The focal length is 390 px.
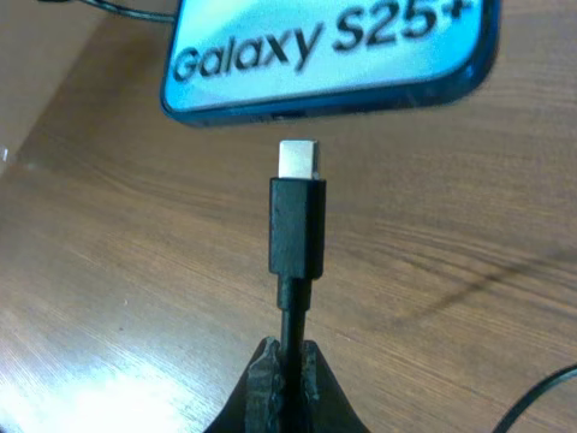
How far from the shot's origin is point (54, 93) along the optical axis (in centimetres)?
78.4

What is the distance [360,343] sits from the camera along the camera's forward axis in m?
0.310

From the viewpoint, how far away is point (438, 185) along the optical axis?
0.336 m

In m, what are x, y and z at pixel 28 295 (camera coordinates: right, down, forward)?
(-0.360, 0.109, 0.543)

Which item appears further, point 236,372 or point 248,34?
point 236,372

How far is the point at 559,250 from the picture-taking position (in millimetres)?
273

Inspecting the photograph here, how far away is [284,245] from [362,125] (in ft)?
1.116

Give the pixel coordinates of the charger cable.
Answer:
(297, 229)

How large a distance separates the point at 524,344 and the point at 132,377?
35.7 centimetres

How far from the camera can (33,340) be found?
49.7 centimetres

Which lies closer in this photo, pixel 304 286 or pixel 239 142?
pixel 304 286

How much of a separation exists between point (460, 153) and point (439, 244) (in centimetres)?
8.7

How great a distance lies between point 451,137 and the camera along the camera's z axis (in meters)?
0.350

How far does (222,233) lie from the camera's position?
427mm

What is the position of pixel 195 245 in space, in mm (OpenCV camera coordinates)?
(-104, 33, 438)

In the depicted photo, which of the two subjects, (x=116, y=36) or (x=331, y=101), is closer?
(x=331, y=101)

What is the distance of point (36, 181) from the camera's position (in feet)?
2.206

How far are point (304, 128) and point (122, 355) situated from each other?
1.039 feet
